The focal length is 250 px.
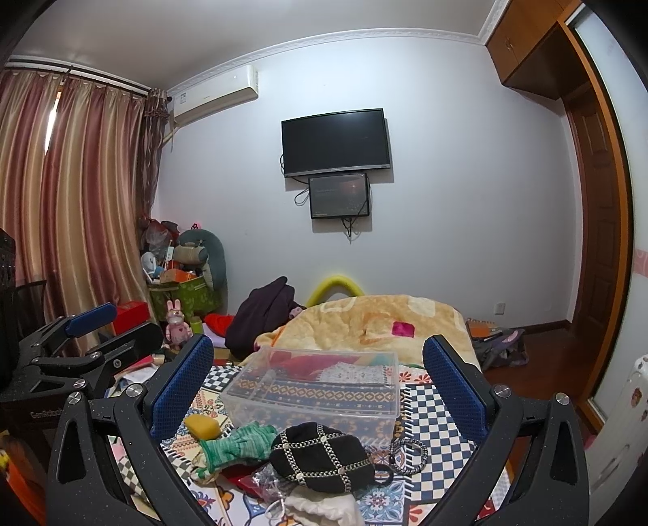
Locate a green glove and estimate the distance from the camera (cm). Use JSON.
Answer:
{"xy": [239, 445], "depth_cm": 24.2}

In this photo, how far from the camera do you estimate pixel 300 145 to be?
5.203 ft

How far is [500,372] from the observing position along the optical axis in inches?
45.71

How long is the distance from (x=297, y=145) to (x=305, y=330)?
1269 mm

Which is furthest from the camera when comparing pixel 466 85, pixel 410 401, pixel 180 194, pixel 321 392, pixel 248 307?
pixel 180 194

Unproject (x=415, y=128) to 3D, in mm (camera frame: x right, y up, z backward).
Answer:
(684, 971, -1445)

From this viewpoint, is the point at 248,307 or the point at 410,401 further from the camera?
the point at 248,307

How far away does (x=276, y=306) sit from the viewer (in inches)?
43.86

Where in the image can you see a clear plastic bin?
(320,389)

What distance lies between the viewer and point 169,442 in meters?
0.28

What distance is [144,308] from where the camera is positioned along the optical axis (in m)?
1.09

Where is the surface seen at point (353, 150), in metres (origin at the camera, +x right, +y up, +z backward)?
(0.242, 0.776, -1.513)

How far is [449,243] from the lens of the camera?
1554 mm

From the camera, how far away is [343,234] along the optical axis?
1.72 meters

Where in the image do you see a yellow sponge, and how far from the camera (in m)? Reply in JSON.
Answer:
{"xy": [201, 426], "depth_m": 0.296}

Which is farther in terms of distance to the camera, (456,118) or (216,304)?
(216,304)

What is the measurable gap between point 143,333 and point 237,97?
213.5 centimetres

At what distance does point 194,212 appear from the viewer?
1953 millimetres

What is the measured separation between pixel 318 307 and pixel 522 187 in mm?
1721

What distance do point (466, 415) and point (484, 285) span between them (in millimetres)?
1889
